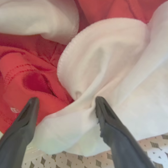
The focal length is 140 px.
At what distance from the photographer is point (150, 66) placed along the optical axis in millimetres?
87

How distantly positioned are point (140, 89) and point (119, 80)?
1.5 cm

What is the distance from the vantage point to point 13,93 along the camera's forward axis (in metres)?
0.097

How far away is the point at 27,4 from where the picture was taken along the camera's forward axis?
97 mm

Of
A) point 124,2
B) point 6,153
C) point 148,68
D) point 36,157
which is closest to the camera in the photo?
point 6,153

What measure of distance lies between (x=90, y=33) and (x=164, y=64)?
0.050m

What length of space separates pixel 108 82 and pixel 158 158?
74 millimetres

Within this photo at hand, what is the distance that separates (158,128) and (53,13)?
0.112 metres

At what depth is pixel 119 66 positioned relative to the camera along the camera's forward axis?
99mm

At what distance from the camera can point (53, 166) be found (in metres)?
0.138

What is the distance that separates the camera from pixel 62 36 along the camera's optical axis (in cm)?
11.4

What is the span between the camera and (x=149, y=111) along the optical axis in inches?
3.83

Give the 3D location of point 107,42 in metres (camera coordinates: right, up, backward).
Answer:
(0.015, 0.026, -0.092)

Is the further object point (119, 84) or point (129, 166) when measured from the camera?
point (119, 84)

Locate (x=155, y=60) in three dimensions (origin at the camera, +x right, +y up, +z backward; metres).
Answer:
(0.041, 0.014, -0.086)

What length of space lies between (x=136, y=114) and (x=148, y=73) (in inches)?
1.13

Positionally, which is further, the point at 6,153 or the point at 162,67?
the point at 162,67

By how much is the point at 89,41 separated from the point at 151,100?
0.182 feet

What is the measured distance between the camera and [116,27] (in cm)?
9.6

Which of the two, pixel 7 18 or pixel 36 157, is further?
pixel 36 157

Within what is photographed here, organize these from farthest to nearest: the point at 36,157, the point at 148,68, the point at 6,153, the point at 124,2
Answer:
1. the point at 36,157
2. the point at 124,2
3. the point at 148,68
4. the point at 6,153

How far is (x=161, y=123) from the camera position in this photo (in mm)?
102

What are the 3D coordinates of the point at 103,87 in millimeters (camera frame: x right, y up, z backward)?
(13, -2, -99)
